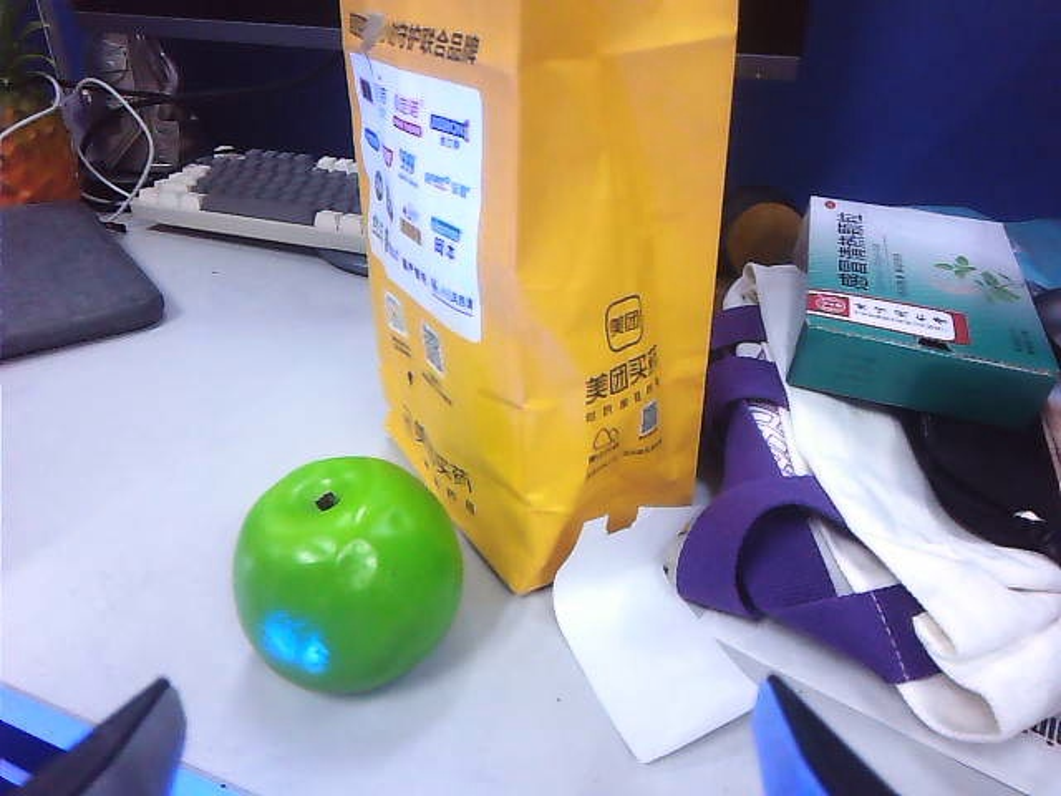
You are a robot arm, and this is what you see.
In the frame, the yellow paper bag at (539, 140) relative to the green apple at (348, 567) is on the right.
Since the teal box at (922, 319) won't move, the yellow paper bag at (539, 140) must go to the right in the image to meet it.
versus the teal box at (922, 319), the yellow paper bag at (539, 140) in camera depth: closer
